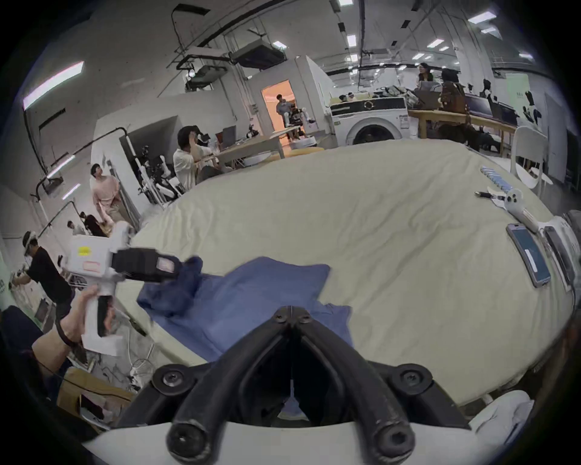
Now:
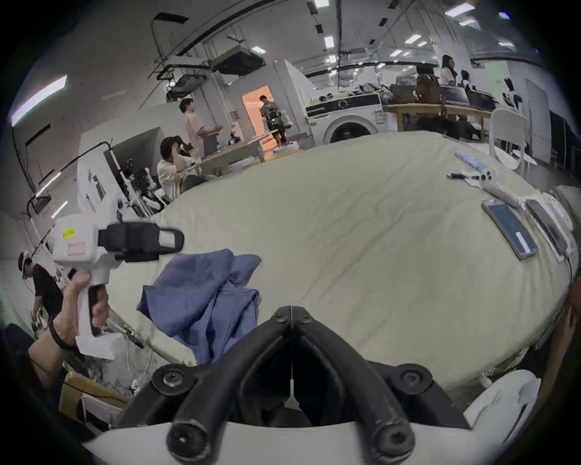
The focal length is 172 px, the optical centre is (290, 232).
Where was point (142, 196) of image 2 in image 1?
[155, 183]
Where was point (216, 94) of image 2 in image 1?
[235, 87]
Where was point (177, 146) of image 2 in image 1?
[195, 136]
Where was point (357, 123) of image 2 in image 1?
[381, 126]
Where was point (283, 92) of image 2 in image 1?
[303, 89]
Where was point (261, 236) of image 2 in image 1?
[286, 240]
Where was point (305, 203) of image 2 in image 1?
[333, 208]
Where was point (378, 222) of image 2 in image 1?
[411, 236]
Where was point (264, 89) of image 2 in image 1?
[284, 84]
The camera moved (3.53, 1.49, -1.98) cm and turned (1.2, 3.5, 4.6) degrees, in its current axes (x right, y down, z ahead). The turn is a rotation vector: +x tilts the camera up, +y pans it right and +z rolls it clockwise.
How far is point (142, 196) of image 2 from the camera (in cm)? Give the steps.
Same point in image 1: (155, 183)
Lens distortion: too large to triangulate
Estimated depth: about 240.8 cm
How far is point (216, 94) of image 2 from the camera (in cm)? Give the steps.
Same point in image 1: (235, 87)
Lens distortion: too large to triangulate
Estimated depth: about 428.2 cm
